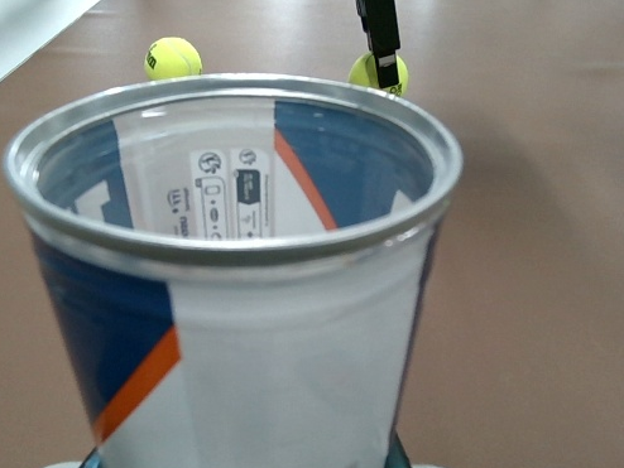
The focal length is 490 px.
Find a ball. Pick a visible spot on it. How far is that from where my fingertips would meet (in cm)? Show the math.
Where the fingertips would meet: at (254, 450), depth ~ 16.4 cm
Ball: at (173, 57), depth ~ 54.3 cm
Forward = object depth - fingertip depth = 54.3 - 16.4 = 37.9 cm
Right of the fingertips ~ -11.4 cm
Down from the fingertips ~ -29.4 cm
Distance = sqrt(forward**2 + right**2 + down**2) = sqrt(37.9**2 + (-11.4)**2 + (-29.4)**2) = 49.3 cm
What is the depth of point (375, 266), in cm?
8.4
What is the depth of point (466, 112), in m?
0.573
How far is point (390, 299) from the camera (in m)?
0.091
